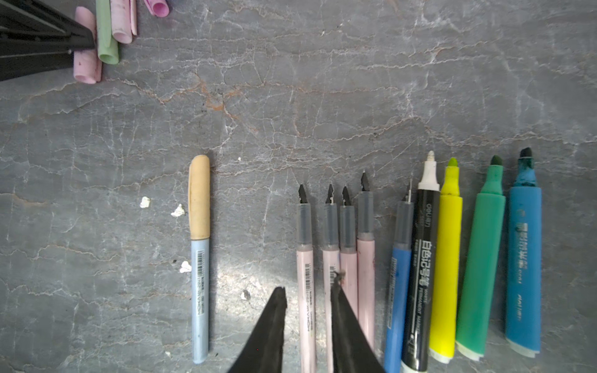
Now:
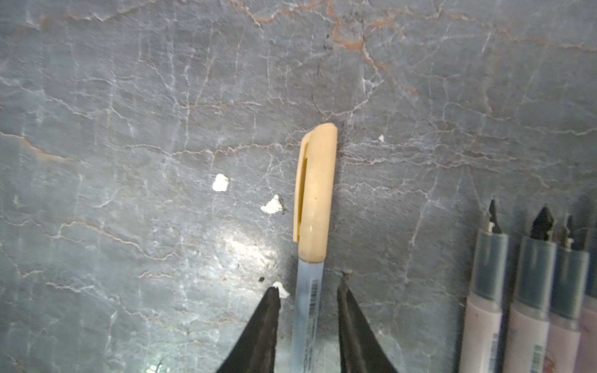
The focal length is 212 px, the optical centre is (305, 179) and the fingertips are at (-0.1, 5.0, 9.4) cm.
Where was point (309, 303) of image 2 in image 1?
[197, 266]
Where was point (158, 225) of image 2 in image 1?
[106, 237]
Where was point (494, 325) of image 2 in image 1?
[306, 259]
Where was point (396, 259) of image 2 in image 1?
[256, 231]
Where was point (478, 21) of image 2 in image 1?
[285, 85]
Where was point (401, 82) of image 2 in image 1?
[247, 124]
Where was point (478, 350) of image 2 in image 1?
[300, 277]
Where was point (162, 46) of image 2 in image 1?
[105, 123]
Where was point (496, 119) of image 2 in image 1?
[302, 137]
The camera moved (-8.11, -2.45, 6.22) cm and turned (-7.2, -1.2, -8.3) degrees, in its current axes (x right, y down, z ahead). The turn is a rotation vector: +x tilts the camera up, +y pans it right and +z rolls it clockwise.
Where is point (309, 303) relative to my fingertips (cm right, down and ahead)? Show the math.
Match in image 1: (197, 266)
Lens distortion: small
With the camera's turn undone = (197, 266) rotated by (7.2, 1.2, 8.3) degrees = (197, 220)
Shift in x = 197 - 309 = -112 px
Pixels from centre = 197 - 305 = -108 px
Depth = (focal length * move right - pixels from centre * move ahead) / shift = (212 * (-8.11) - (-108) * 6.22) / (-112) = (-1719.32 - (-671.76)) / (-112) = -1047.56 / (-112) = 9.4 cm
Right of the camera ~ 0.2 cm
Down from the camera ~ 5.2 cm
Offset = (right, down, depth) - fingertips = (0.2, 5.2, 9.4) - (-0.1, 5.0, 9.4) = (0.3, 0.2, 0.0) cm
Between the fingers? yes
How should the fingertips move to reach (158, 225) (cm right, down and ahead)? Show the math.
Match in image 1: (106, 237)
Lens distortion: small
With the camera's turn undone = (106, 237) rotated by (7.2, 1.2, 8.3) degrees = (113, 181)
Shift in x = 113 - 158 = -45 px
Pixels from centre = 113 - 305 = -192 px
Depth = (focal length * move right - pixels from centre * move ahead) / shift = (212 * (-8.11) - (-192) * 6.22) / (-45) = (-1719.32 - (-1194.24)) / (-45) = -525.08 / (-45) = 11.7 cm
Right of the camera ~ -8.1 cm
Down from the camera ~ 2.4 cm
Offset = (right, down, depth) - fingertips = (-8.1, 2.4, 11.7) - (-0.1, 5.0, 9.4) = (-8.0, -2.6, 2.3) cm
Between the fingers? no
